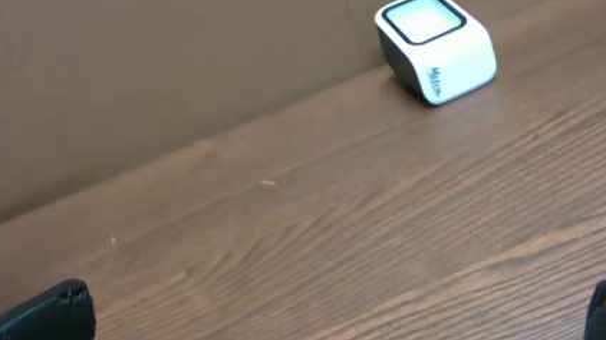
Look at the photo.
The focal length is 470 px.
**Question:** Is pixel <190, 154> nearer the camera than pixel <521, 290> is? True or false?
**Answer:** false

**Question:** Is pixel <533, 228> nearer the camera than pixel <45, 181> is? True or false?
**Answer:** true

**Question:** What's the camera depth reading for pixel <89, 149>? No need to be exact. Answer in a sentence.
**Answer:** In camera coordinates, pixel <89, 149> has a depth of 63 cm.

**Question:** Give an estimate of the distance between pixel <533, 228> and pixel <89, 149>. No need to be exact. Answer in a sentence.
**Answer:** The Euclidean distance from pixel <533, 228> to pixel <89, 149> measures 55 cm.

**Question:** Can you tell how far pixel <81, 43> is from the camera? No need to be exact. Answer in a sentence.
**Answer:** The camera sees pixel <81, 43> at a depth of 57 cm.

